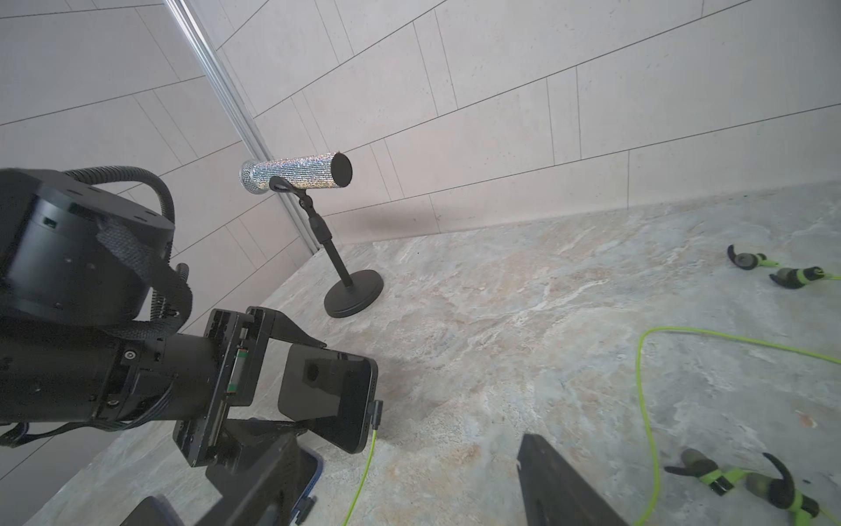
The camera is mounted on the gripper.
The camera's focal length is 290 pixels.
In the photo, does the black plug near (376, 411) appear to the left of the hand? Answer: yes
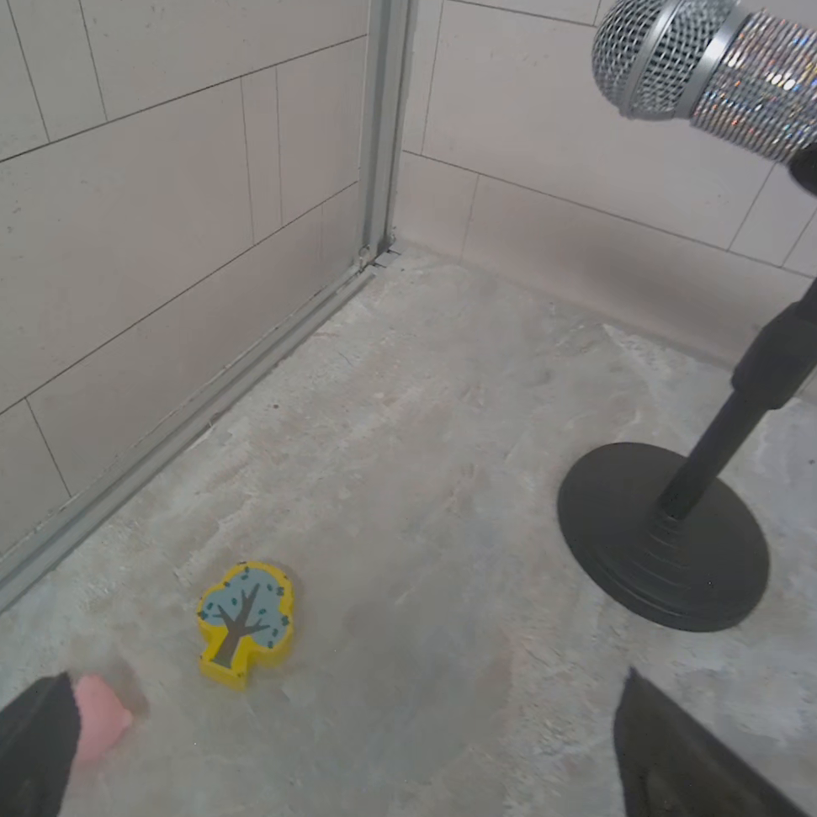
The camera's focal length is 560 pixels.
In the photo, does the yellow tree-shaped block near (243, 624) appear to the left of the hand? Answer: yes
